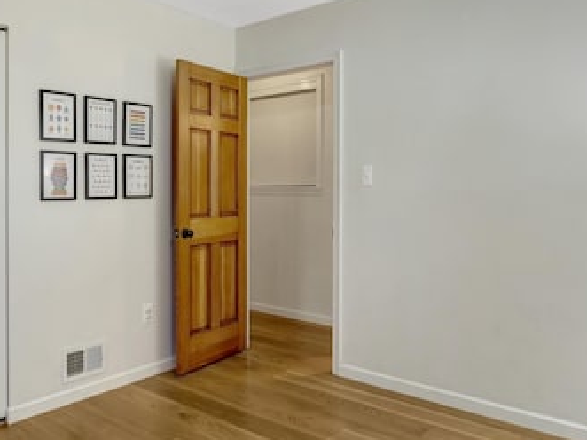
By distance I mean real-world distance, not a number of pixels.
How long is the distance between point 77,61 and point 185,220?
116 centimetres

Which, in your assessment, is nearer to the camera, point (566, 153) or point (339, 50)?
point (566, 153)

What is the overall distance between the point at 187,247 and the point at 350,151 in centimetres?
120

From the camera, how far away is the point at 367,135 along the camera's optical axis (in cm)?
335

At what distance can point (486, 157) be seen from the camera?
9.79 ft

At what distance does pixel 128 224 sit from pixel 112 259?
0.80 feet

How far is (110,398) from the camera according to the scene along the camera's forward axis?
2933 mm

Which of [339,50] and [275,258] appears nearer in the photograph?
[339,50]

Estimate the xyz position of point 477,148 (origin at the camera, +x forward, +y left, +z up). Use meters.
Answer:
(3.01, -0.96, 0.39)

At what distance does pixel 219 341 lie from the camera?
3.64m

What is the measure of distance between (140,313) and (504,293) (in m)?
2.08

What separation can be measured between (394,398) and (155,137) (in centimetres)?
214

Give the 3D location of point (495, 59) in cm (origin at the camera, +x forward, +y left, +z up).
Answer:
(294, -103, 85)

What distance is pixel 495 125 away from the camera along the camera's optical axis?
2.96 m

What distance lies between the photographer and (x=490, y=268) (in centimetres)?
301

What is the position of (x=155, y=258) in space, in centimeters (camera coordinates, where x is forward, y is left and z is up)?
(333, 92, -25)

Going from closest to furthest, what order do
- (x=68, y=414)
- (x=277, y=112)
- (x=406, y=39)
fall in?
(x=68, y=414), (x=406, y=39), (x=277, y=112)

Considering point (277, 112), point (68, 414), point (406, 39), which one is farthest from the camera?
point (277, 112)

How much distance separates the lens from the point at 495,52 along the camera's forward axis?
2934 millimetres

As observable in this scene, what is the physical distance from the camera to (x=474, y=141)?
302 centimetres

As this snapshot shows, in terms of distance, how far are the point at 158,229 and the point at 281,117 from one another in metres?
2.18

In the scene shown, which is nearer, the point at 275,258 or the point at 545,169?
the point at 545,169

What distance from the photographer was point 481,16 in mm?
2959
